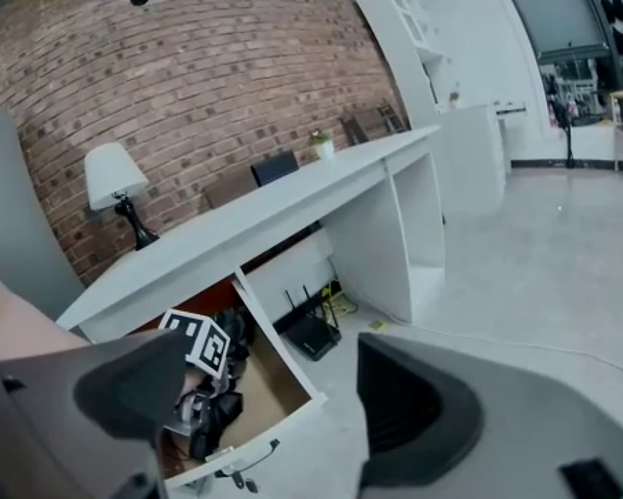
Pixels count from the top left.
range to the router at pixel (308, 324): 103.4cm
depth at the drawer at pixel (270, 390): 37.0cm
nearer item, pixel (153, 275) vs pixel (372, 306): Pixel (153, 275)
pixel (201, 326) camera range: 22.8cm
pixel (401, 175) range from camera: 89.7cm
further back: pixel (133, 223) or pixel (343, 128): Pixel (343, 128)
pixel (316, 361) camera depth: 89.4cm
